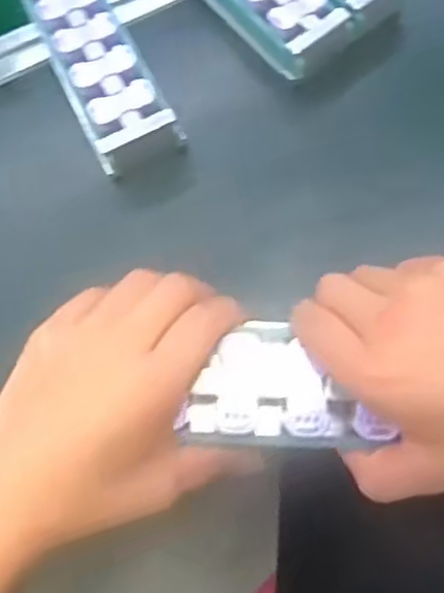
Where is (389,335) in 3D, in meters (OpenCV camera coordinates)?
(0.072, 0.016, 0.296)

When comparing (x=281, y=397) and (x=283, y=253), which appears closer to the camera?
(x=281, y=397)

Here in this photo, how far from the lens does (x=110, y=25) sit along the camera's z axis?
461mm

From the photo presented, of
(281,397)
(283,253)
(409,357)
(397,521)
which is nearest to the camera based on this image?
(409,357)

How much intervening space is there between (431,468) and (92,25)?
35.6cm

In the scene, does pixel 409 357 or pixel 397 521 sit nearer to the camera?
pixel 409 357

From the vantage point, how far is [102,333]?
1.045 ft

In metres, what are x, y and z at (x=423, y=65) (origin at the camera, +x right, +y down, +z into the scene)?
(0.157, -0.178, 0.497)

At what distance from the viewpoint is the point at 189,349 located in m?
0.315

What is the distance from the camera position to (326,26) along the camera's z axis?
0.455m

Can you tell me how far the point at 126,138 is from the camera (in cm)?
44.6

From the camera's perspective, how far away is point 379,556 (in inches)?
20.33

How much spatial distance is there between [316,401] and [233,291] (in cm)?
15.8

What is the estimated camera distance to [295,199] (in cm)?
47.0

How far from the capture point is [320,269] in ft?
1.526

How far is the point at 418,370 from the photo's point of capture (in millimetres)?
287

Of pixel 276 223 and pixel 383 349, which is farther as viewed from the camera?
pixel 276 223

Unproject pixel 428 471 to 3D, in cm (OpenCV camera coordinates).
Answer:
(8.7, 7.1, 30.3)

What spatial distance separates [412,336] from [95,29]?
31.6cm

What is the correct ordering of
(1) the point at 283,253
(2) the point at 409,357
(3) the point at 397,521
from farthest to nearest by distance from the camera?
(3) the point at 397,521
(1) the point at 283,253
(2) the point at 409,357

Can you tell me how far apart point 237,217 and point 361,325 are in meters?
0.194

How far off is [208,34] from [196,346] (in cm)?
33.3

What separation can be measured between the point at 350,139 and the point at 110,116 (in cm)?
18.1
